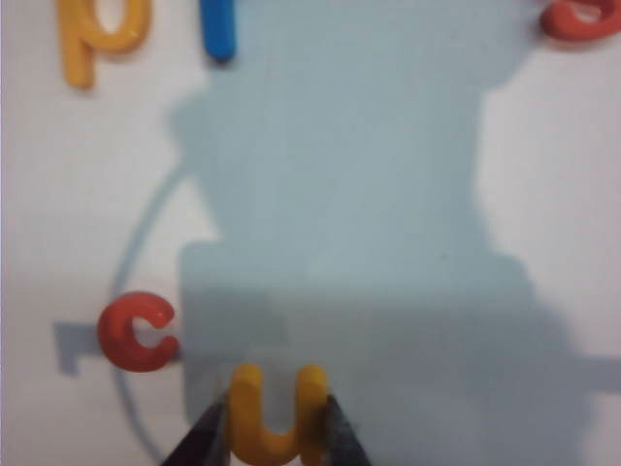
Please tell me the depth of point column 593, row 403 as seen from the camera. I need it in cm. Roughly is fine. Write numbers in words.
twelve centimetres
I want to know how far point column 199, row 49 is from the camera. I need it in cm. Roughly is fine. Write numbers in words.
eleven centimetres
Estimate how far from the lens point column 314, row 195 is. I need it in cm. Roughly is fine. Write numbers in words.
twelve centimetres
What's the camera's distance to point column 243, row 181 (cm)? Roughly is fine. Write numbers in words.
twelve centimetres
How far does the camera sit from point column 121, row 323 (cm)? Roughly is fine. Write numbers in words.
thirteen centimetres
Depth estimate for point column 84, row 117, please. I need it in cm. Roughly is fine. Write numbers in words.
twelve centimetres
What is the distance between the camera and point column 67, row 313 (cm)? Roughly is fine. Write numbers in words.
fourteen centimetres
